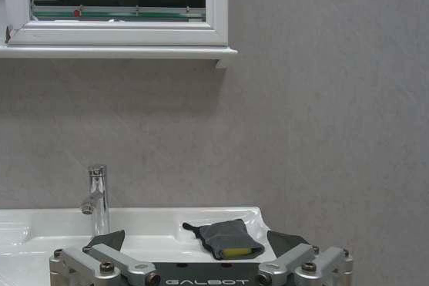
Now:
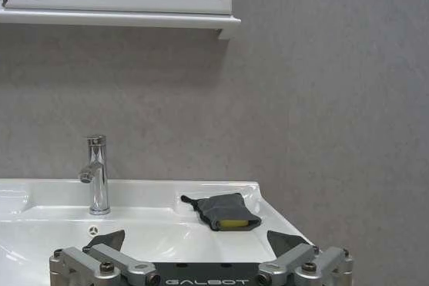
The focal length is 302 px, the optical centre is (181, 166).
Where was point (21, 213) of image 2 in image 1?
[22, 244]
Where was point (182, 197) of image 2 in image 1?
[184, 225]
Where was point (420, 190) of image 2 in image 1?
[421, 210]
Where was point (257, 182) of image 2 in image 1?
[258, 207]
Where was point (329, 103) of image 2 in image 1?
[326, 127]
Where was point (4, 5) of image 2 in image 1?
[7, 42]
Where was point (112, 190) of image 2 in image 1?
[114, 219]
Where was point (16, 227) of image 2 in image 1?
[17, 261]
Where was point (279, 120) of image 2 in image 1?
[277, 145]
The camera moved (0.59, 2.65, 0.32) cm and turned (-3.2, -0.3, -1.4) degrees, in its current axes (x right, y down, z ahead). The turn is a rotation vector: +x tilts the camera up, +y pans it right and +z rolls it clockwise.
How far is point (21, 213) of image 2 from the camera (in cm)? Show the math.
Same point in image 1: (22, 244)
Lens distortion: small
Without the rotation = (22, 244) rotated by (3.2, 0.3, 1.4) degrees = (24, 222)
Parallax in y = 222 - 213 = 9 px, too small to triangulate
Estimated depth ≈ 73.4 cm
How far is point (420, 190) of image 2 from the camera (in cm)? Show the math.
Same point in image 1: (421, 210)
Lens distortion: small
Without the rotation = (421, 210) rotated by (3.2, 0.3, 1.4) degrees = (421, 199)
Parallax in y = 199 - 190 = 9 px, too small to triangulate
Estimated depth ≈ 83.9 cm
